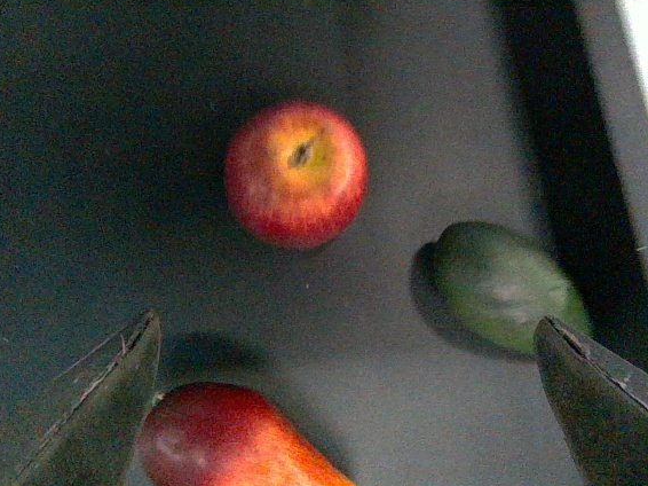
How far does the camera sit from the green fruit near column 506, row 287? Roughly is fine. 232 millimeters
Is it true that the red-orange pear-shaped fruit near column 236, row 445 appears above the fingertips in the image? No
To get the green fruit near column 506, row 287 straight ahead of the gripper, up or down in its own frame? Down
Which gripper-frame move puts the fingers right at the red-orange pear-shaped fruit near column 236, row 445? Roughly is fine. 41 millimeters left, 118 millimeters down, 52 millimeters forward
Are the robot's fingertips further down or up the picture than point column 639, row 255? Down
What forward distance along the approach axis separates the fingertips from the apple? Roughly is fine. 125 millimeters
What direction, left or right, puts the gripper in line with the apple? Left
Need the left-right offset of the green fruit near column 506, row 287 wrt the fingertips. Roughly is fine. 92 millimeters right
